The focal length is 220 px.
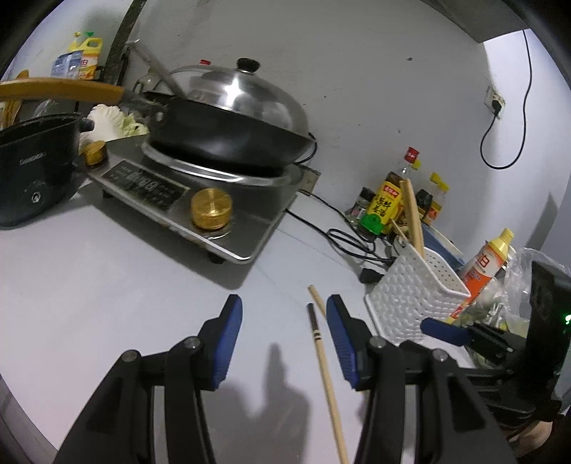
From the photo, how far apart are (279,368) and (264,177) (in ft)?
0.84

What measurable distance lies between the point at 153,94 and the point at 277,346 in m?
0.33

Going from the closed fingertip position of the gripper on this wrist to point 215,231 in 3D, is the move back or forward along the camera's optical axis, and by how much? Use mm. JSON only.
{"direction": "forward", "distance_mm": 75}

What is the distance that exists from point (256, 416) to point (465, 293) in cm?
30.9

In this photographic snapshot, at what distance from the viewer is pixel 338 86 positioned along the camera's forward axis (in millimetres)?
481

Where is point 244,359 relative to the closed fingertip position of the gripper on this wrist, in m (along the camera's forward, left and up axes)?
(0.051, 0.035, -0.073)

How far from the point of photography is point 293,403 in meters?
0.16

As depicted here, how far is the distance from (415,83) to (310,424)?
76.8cm

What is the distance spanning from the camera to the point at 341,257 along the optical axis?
0.41 metres

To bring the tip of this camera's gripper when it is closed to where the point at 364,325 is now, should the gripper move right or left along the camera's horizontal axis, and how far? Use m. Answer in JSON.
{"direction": "right", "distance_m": 0.037}

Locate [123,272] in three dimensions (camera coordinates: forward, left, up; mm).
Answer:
(195, 177, -32)

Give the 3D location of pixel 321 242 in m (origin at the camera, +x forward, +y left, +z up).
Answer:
(0.427, -0.076, 0.001)

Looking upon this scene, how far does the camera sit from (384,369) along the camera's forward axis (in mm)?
60

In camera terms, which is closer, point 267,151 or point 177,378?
point 177,378

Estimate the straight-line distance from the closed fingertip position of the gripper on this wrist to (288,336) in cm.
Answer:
11.3

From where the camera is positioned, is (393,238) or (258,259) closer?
(258,259)

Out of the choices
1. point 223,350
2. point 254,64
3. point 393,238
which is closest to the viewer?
point 223,350

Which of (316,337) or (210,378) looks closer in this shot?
(210,378)

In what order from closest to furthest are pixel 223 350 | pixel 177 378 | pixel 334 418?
pixel 177 378 → pixel 223 350 → pixel 334 418

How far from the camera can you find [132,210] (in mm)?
280

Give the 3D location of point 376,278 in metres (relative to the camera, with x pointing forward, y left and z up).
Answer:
(0.365, -0.168, -0.064)

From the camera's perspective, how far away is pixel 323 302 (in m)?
0.28

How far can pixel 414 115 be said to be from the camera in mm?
467

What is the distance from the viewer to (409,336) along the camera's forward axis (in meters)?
0.24

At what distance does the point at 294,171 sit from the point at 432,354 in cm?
46.3

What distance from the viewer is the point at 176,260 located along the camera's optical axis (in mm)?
246

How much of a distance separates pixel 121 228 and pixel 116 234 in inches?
0.57
